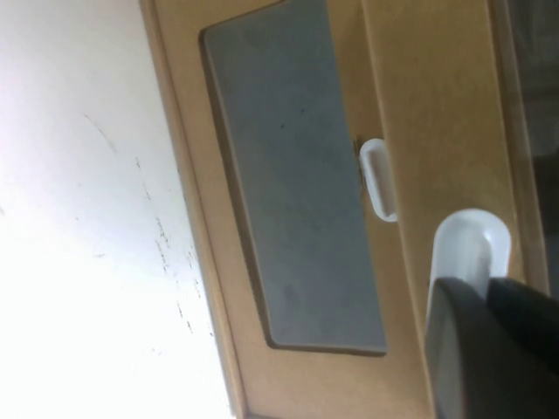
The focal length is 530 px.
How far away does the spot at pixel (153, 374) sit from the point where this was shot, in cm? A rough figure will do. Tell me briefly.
The spot at pixel (153, 374) sits 30 centimeters from the camera.
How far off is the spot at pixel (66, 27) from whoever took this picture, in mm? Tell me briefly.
The z-distance from the camera to the spot at pixel (66, 27) is 267 millimeters.
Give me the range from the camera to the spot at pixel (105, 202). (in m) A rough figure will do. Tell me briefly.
Measured from the camera, the spot at pixel (105, 202) is 0.28 meters away.
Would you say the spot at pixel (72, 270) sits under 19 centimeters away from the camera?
no
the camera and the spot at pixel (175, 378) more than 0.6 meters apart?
no
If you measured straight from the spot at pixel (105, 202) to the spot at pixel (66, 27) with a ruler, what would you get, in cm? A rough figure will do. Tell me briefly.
The spot at pixel (105, 202) and the spot at pixel (66, 27) are 9 centimeters apart.
